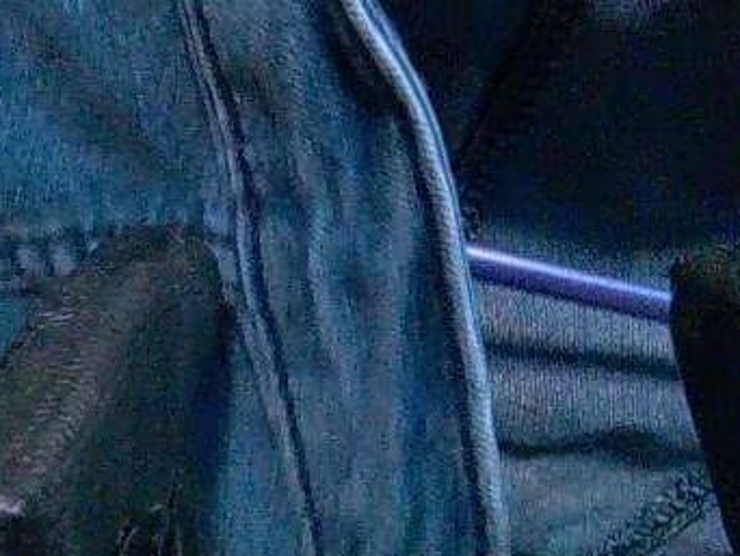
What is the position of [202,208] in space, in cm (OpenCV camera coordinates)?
(-1.9, -0.8, 10.2)

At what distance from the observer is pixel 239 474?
11.1cm

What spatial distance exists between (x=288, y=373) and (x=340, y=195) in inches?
0.94

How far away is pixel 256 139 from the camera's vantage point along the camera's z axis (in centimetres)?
9.2

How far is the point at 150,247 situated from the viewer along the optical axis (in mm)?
86

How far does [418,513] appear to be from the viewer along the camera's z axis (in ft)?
0.342

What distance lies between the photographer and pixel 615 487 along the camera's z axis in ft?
0.468

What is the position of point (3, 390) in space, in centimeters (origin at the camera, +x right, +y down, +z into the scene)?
(-2.8, 0.9, 6.8)

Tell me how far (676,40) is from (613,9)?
0.038 ft

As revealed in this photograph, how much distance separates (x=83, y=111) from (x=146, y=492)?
47 mm

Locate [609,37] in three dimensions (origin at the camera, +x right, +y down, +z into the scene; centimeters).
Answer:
(3.7, -3.7, 13.2)

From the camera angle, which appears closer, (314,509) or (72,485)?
(72,485)

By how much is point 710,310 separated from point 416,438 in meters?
0.035

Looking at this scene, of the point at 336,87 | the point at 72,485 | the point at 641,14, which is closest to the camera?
the point at 72,485

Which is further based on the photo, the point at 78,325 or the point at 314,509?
the point at 314,509

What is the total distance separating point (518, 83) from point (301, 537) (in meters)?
0.073

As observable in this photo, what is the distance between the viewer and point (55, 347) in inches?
2.84

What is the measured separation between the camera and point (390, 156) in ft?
0.294

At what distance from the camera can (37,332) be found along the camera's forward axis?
2.93 inches

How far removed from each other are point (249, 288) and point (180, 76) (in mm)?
25

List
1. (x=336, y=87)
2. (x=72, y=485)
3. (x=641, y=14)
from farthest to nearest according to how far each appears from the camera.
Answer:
(x=641, y=14) → (x=336, y=87) → (x=72, y=485)

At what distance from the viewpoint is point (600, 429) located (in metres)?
0.137

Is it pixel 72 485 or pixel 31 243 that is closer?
pixel 72 485
